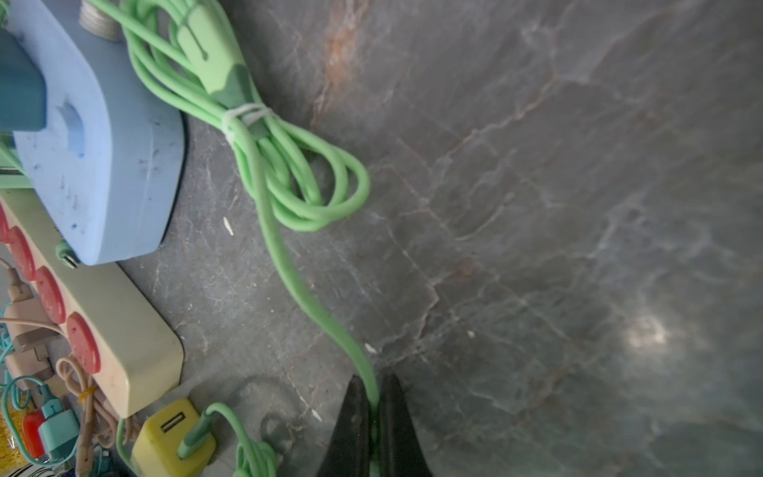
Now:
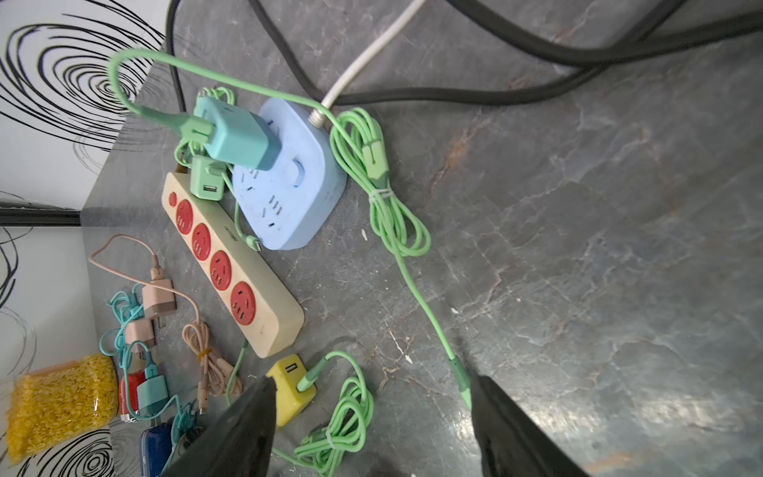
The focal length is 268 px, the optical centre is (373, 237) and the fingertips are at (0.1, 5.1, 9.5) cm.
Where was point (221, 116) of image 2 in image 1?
out of view
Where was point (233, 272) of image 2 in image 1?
[64, 297]
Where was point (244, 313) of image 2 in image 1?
[86, 358]
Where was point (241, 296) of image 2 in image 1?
[76, 335]
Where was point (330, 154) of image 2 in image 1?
[135, 83]
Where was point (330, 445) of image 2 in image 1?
out of view
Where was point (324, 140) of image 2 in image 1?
[119, 60]
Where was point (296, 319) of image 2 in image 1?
[167, 357]
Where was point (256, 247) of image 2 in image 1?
[65, 262]
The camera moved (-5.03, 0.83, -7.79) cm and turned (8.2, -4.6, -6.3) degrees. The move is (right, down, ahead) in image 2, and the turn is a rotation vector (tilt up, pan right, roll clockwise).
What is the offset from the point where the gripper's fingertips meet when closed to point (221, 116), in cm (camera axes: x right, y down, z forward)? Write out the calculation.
Same point in image 1: out of view, so can't triangulate
Estimated depth ~ 17.7 cm
Right of the camera ~ -10.0 cm
Down from the camera ~ -7.5 cm
Offset = (right, down, depth) - fingertips = (-10.0, -7.5, 17.7) - (0.1, 5.1, 9.5) = (-10.1, -12.6, 8.2) cm
Between the fingers? no
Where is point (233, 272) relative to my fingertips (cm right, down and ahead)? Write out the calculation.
Same point in image 1: (64, 297)
Lens distortion: small
Without the rotation = (64, 297) rotated by (-8.2, 4.6, 6.3) degrees = (95, 300)
Shift in x = 95 - 233 = -138 px
Pixels from centre = 95 - 373 = -278 px
Depth = (focal length * move right - pixels from centre * move ahead) / shift = (268 * (-5.03) - (-278) * (-7.79)) / (-138) = (-1348.04 - 2165.62) / (-138) = -3513.66 / (-138) = 25.5 cm
Right of the camera ~ -13.3 cm
Down from the camera ~ 3.1 cm
Offset = (right, down, depth) - fingertips = (-13.3, 3.1, 25.5) - (0.1, 5.1, 9.5) = (-13.4, -2.0, 16.0) cm
Between the fingers? no
